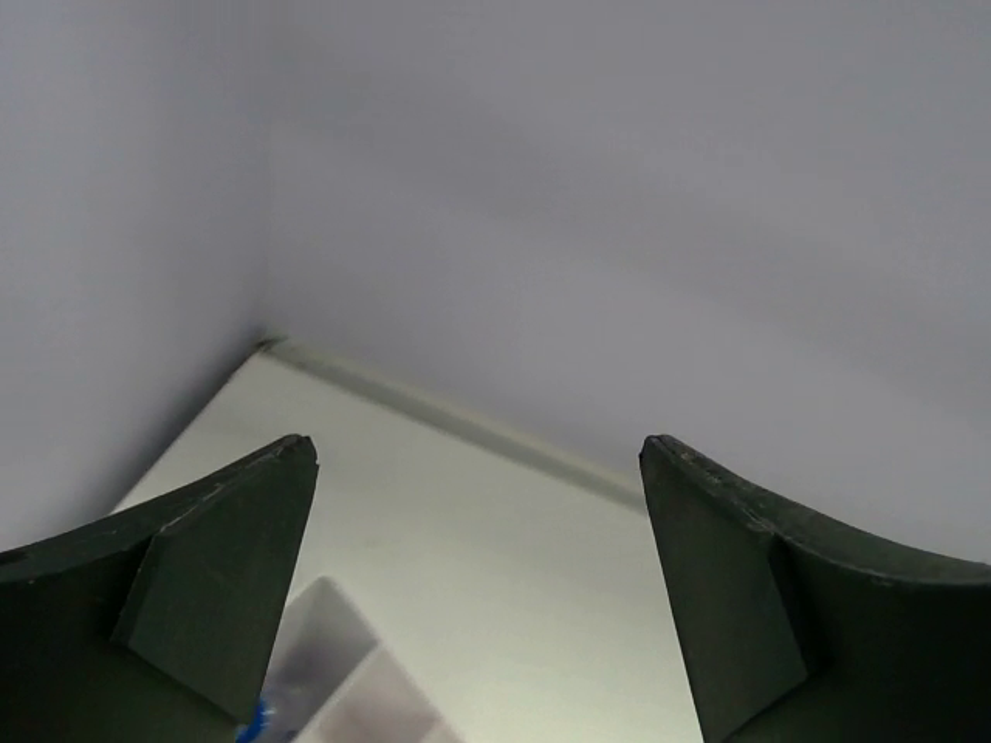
how much do we shift the wrist sideways to center the fingers on the white organiser box seen at 352,692
1. 7.4 cm to the left 2. 7.4 cm to the right
-> 1.
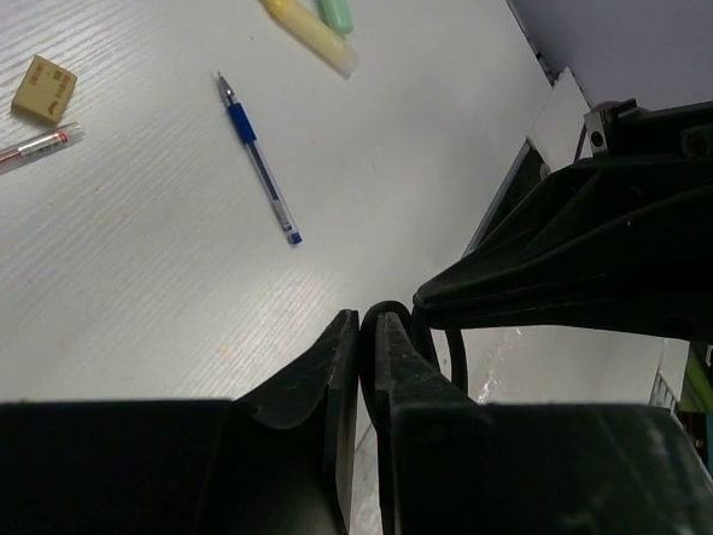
how much do we shift the wrist sideways to center the fingers on the yellow highlighter
1. 7.6 cm to the right 2. 7.6 cm to the left
-> 2.
